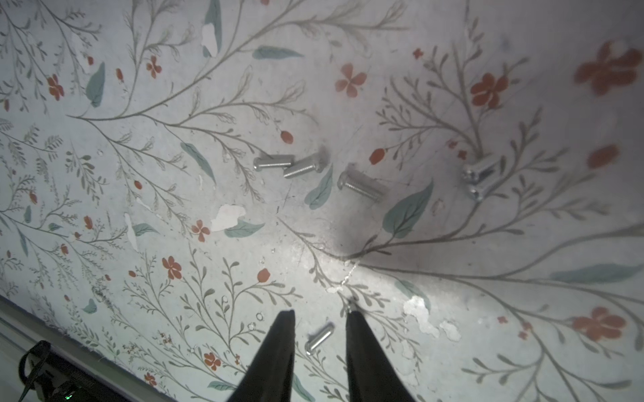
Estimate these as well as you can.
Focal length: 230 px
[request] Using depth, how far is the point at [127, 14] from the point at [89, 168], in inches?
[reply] 4.8
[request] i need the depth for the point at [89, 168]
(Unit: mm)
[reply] 191
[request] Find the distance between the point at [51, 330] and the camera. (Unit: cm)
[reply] 26.9
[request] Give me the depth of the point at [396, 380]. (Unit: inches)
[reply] 2.4
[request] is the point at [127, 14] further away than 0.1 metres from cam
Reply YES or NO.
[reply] YES
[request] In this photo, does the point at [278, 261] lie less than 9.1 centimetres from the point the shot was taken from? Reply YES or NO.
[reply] NO
